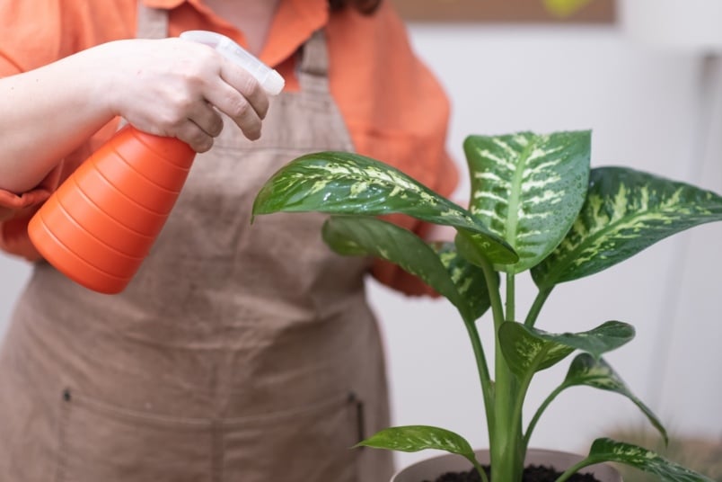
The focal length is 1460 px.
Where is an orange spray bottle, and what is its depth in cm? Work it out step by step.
Pixel: (125, 194)
Opposite edges: (58, 270), (245, 52)
Size in the image = sqrt((245 - 58)**2 + (270 - 52)**2) = 287 px
Real size ~ 20.3 cm
Depth = focal length * real size / size in the image = 1460 * 20.3 / 287 = 103.3 cm
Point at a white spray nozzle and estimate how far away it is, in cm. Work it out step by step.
Pixel: (239, 58)
Opposite edges: (187, 31), (283, 86)
Size in the image = sqrt((283 - 187)**2 + (86 - 31)**2) = 111 px
Real size ~ 8.2 cm
Depth = focal length * real size / size in the image = 1460 * 8.2 / 111 = 107.9 cm
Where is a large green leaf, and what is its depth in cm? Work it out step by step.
Pixel: (366, 195)
Opposite edges: (273, 175), (515, 254)
Size in the image = sqrt((515 - 273)**2 + (254 - 175)**2) = 255 px
Real size ~ 17.0 cm
Depth = focal length * real size / size in the image = 1460 * 17.0 / 255 = 97.3 cm
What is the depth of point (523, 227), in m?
1.06
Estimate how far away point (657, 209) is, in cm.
106.6
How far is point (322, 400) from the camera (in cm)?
147.4
